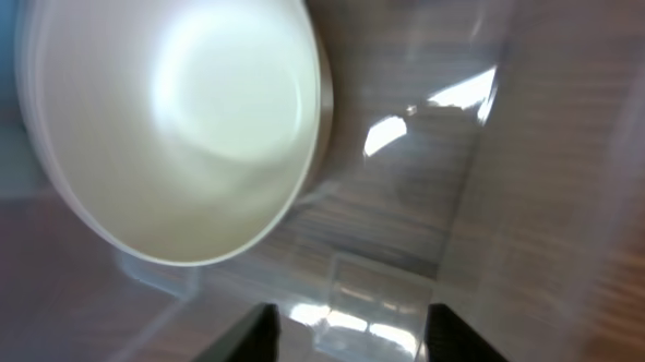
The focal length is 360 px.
**Determine whether the white bowl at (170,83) is within 290 mm of the end-effector fingertips.**
Yes

